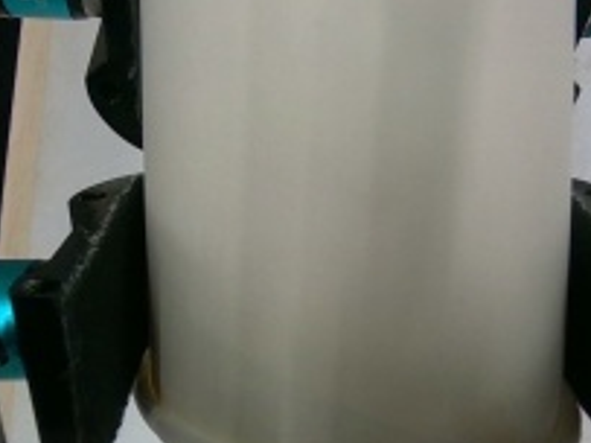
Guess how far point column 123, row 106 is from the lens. Approximately 9.6 cm.
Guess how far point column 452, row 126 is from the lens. Approximately 6.6 cm.
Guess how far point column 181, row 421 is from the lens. Approximately 7.4 cm.
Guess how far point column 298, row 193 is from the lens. Approximately 6.6 cm.
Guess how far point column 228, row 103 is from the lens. Approximately 6.7 cm.
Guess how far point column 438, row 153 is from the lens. Approximately 6.5 cm.
